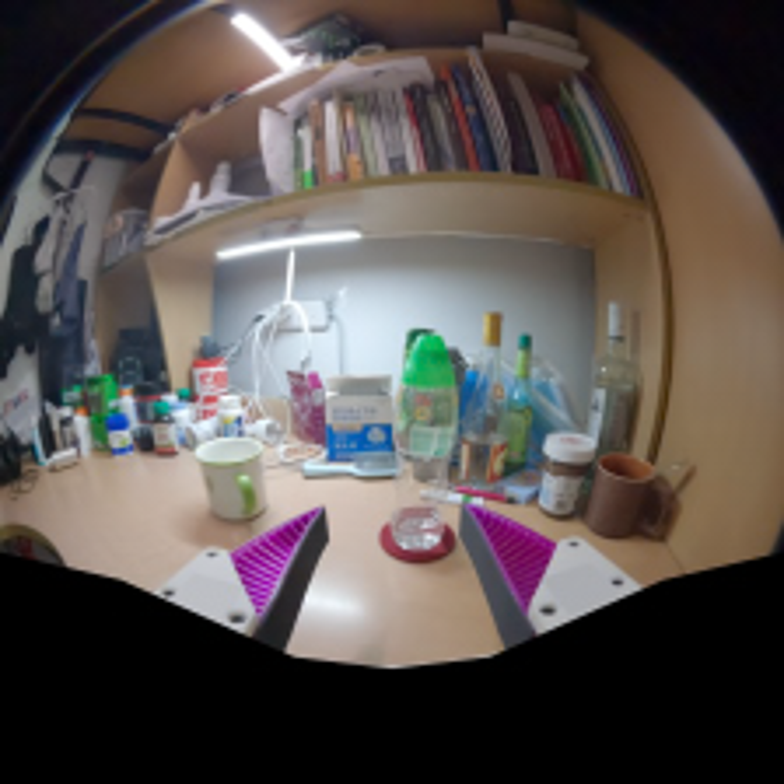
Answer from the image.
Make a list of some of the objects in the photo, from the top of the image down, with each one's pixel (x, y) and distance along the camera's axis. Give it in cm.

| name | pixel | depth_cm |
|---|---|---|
| book | [351, 131] | 36.3 |
| clear glass bottle | [614, 376] | 37.8 |
| green glass bottle | [519, 404] | 47.8 |
| blue and white box | [358, 411] | 54.5 |
| white mug | [232, 467] | 32.0 |
| brown mug | [628, 495] | 26.9 |
| red round coaster | [407, 554] | 30.2 |

